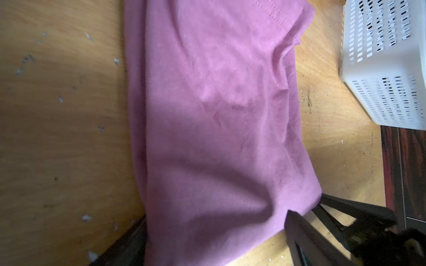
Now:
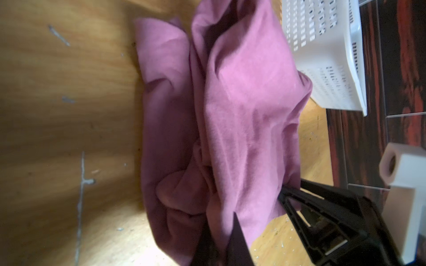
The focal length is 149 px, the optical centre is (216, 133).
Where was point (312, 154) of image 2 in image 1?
[364, 171]
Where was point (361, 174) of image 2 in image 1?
[425, 207]
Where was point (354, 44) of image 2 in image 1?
[421, 62]
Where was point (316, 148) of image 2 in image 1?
[369, 166]
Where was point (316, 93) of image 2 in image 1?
[376, 105]
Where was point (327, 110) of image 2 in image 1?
[382, 129]
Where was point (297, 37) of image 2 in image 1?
[362, 49]
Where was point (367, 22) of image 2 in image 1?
out of view
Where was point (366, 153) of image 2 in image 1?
out of view
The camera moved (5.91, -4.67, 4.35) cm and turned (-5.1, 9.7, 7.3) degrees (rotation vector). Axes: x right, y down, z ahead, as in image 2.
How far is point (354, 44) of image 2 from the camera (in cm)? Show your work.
Same point in image 1: (421, 62)
Lens distortion: small, but non-square pixels can throw off triangulation
Depth ~ 43.8 cm
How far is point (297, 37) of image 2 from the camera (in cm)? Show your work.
Same point in image 1: (362, 49)
Lens distortion: small, but non-square pixels can throw off triangulation
Depth ~ 25.5 cm
